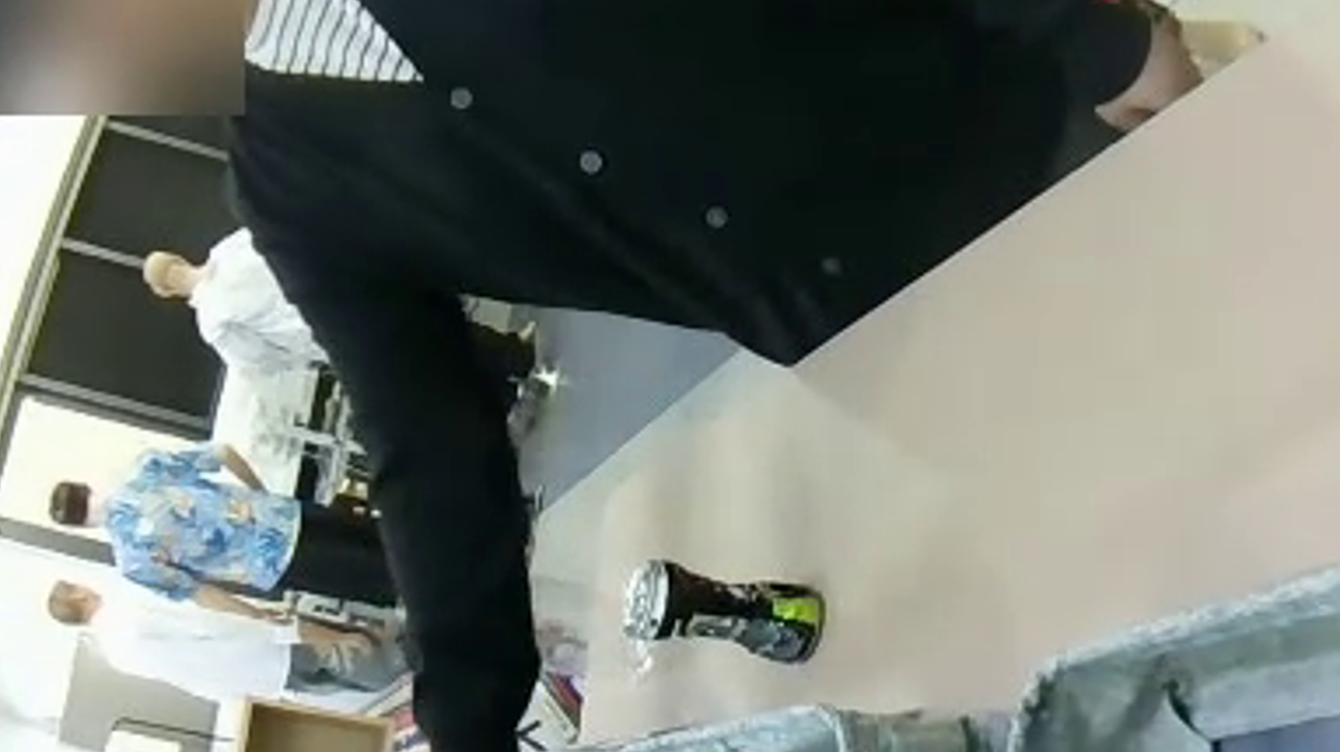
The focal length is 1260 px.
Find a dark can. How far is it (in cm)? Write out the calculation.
Pixel: (771, 617)
Edges: (626, 596), (820, 625)
Span in the image = √((820 - 626)² + (625 - 596)²) = 196 px
True span ≈ 13.3 cm
Distance = focal length × true span / span in the image = 1260 × 13.3 / 196 = 85.5 cm
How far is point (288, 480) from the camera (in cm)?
420.9
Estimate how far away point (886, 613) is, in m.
0.786
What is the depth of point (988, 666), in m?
0.678
